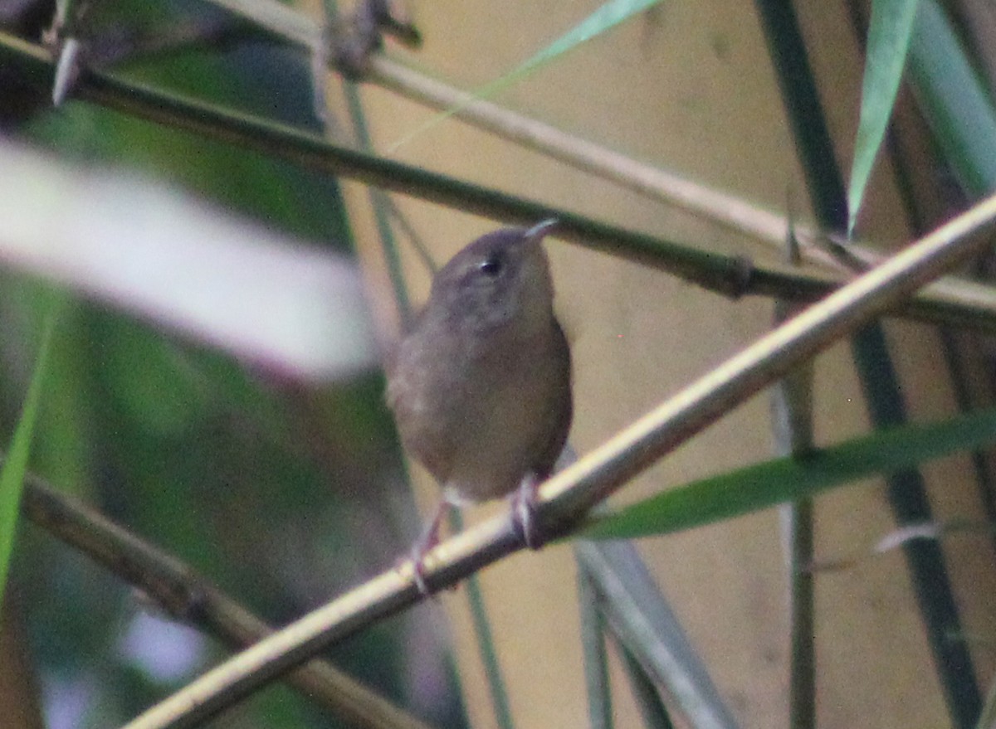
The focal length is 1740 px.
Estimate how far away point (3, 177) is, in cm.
43.1
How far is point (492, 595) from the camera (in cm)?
43.6
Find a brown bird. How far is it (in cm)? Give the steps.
Pixel: (486, 378)
Opposite edges: (423, 590), (504, 229)
Apparent size = sqrt((504 - 423)**2 + (590 - 229)**2) = 370 px
Actual size ~ 8.7 cm
Depth = focal length * actual size / apparent size = 1740 * 8.7 / 370 = 40.9 cm
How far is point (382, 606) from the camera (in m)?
0.287
